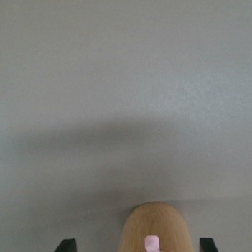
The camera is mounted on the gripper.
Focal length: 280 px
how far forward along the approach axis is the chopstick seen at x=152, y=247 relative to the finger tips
Around 2.7 in forward.

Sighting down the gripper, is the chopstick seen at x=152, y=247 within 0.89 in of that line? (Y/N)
N

